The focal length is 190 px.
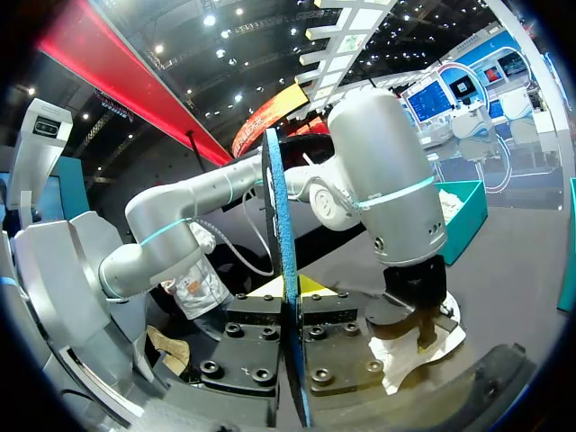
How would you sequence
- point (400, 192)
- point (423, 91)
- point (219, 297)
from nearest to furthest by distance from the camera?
point (400, 192), point (219, 297), point (423, 91)

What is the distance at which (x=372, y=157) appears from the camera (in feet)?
0.548

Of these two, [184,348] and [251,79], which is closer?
[184,348]

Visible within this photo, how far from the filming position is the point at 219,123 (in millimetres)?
6379

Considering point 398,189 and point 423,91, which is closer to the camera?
point 398,189

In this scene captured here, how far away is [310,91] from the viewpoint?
21.188ft

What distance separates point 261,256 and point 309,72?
6541mm

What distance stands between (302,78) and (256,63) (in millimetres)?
1954

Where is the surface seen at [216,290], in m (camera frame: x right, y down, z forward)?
(-0.524, 0.578, 1.166)

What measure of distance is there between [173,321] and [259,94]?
286.92 inches

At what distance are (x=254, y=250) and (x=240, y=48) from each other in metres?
5.203

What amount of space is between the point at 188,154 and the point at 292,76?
184.50 inches

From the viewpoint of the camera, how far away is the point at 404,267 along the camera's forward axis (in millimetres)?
183

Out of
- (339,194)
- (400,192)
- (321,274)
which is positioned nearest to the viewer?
(400,192)

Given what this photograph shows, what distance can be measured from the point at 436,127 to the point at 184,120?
8.578 metres

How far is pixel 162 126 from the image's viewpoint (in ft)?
14.594

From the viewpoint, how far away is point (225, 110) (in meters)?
6.135

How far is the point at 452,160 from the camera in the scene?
3.265m

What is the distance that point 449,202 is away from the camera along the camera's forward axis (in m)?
0.530

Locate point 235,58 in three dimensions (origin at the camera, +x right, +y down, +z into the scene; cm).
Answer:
(-162.0, -425.7, 408.7)

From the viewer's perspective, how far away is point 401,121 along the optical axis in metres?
0.158

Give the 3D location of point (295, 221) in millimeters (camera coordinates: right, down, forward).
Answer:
(54, 207, 2703)

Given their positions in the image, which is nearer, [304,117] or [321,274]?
[321,274]
